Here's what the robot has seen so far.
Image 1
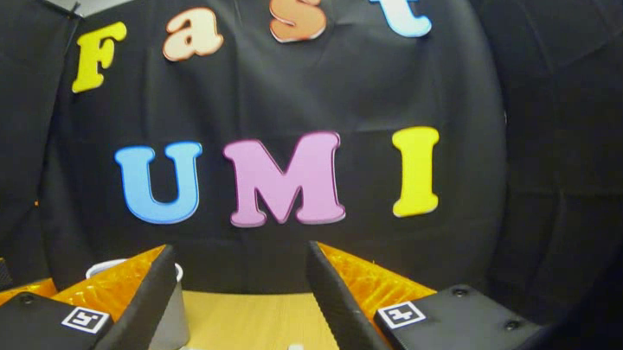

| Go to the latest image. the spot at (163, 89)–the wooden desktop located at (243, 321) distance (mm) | 676 |
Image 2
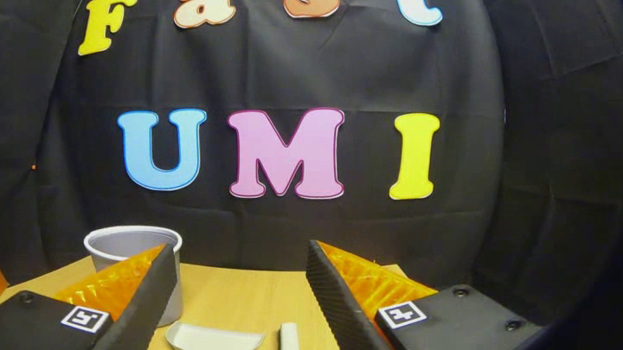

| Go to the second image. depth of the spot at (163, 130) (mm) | 770 |
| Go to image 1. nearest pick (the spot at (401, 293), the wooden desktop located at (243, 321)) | spot at (401, 293) |
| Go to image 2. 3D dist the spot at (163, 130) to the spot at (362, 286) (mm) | 848 |
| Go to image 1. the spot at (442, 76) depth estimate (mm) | 575 |
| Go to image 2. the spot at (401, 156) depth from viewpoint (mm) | 849 |
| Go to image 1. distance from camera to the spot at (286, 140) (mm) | 582 |
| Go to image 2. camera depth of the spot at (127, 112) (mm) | 746 |
